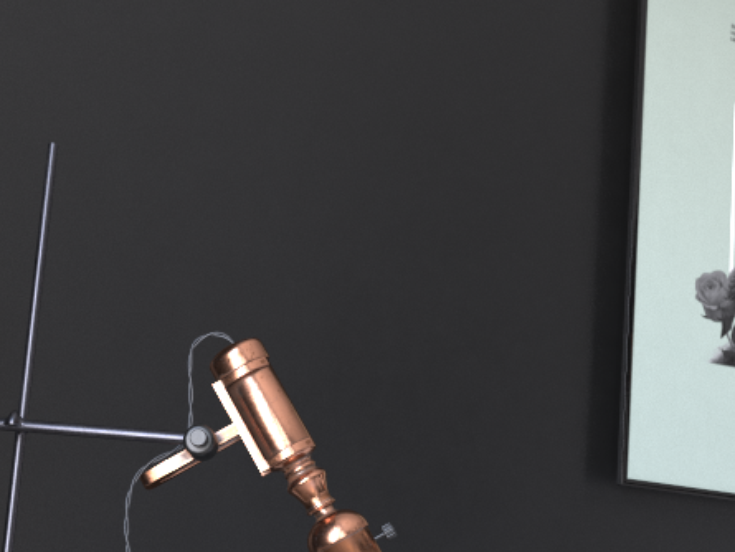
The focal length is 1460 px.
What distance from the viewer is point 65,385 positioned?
2.34 m

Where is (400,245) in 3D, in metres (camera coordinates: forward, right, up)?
(2.70, 0.06, 0.05)

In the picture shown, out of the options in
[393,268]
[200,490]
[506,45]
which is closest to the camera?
[200,490]

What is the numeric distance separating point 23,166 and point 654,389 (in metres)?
1.28

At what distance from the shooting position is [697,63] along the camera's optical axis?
10.0 ft

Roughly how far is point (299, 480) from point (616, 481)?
1.23 meters

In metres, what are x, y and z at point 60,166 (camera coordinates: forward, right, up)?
(2.40, -0.51, 0.18)

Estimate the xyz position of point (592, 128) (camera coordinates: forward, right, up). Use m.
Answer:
(2.96, 0.44, 0.29)

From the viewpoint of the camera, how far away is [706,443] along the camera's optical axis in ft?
9.54

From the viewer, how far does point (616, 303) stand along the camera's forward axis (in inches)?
115

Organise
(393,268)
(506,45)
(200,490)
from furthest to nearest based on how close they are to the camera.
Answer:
(506,45)
(393,268)
(200,490)

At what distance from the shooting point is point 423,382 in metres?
2.68

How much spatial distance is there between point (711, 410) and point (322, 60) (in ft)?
3.37

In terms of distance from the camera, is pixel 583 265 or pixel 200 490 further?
pixel 583 265

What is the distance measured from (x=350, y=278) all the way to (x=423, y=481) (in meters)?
0.39

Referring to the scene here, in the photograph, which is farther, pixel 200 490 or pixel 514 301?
pixel 514 301

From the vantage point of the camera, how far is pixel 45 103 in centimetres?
241

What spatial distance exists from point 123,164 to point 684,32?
4.07ft

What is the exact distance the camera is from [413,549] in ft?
8.56

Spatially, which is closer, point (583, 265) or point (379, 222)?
point (379, 222)

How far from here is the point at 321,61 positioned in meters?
2.68

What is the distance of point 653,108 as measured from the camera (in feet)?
9.77

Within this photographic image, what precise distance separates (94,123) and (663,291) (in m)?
1.17
